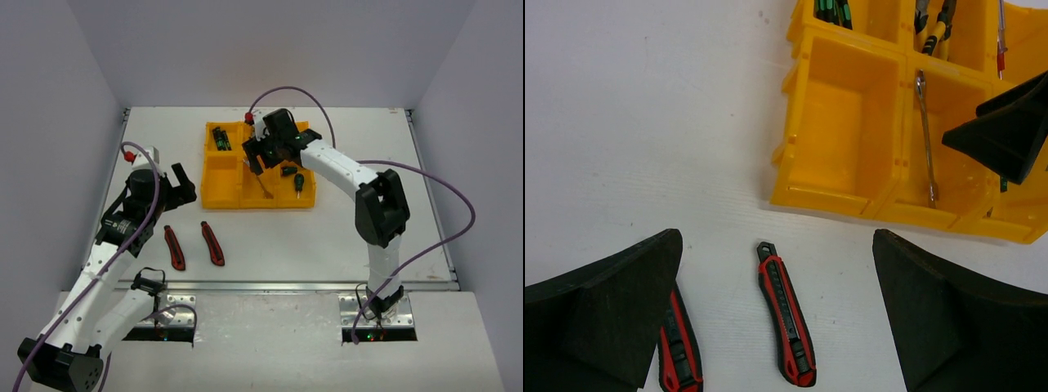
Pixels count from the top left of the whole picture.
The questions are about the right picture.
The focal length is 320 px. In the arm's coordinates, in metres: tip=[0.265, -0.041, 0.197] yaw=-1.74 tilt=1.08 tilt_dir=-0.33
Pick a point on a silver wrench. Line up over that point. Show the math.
Silver wrench: pixel (926, 135)
Going straight down, the gripper lands at: (730, 246)
Gap right in the picture ≈ 0.248 m
Gap up in the picture ≈ 0.144 m
Picture right, in the arm's axes = (cos(yaw), sin(yaw)) = (cos(-1.74), sin(-1.74)) = (-0.168, -0.986)
Picture up, in the arm's axes = (-sin(yaw), cos(yaw)) = (0.986, -0.168)
Move = gap right * picture right + gap up * picture up = 0.248 * (-0.168, -0.986) + 0.144 * (0.986, -0.168) = (0.100, -0.269) m
New position = tip + move = (0.265, -0.041) + (0.100, -0.269) = (0.365, -0.310) m
Distance to move = sqrt(0.100^2 + (-0.269)^2) = 0.287 m
Lined up before moving (within 0.02 m)? 0.287 >= 0.02, so no
